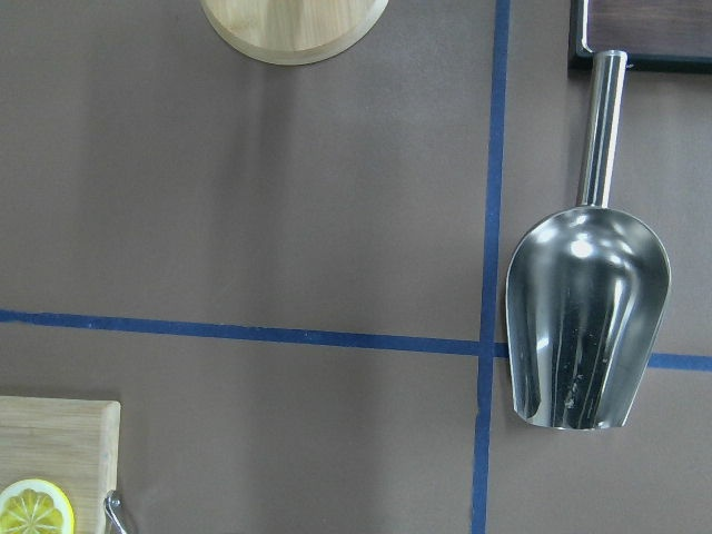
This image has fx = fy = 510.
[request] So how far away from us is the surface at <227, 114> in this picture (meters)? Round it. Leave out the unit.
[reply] 0.39
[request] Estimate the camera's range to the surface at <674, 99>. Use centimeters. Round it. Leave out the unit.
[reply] 36
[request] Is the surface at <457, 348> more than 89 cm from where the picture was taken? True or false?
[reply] False.
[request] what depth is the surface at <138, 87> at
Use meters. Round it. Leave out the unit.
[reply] 0.40
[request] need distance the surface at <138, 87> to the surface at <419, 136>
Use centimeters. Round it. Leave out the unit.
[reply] 22
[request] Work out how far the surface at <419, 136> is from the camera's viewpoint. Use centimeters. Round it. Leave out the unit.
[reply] 37
